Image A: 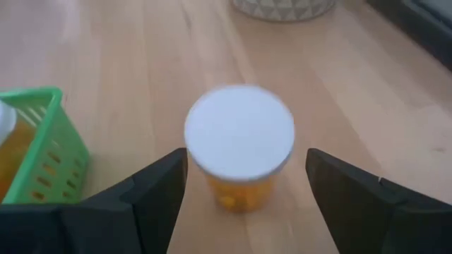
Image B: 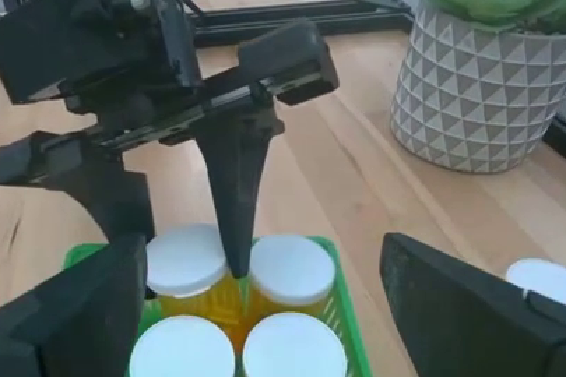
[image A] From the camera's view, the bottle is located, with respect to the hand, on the left.
